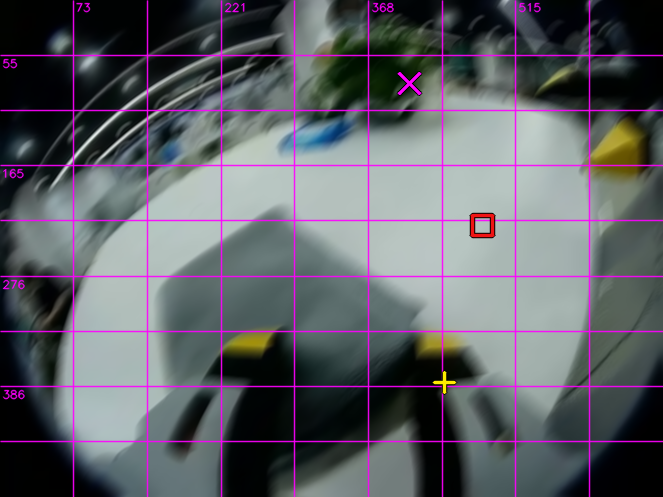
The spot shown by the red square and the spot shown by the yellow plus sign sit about 0.205m from each other.
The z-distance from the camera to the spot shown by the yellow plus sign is 0.066m.
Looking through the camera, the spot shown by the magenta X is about 0.420m away.
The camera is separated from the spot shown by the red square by 0.213m.
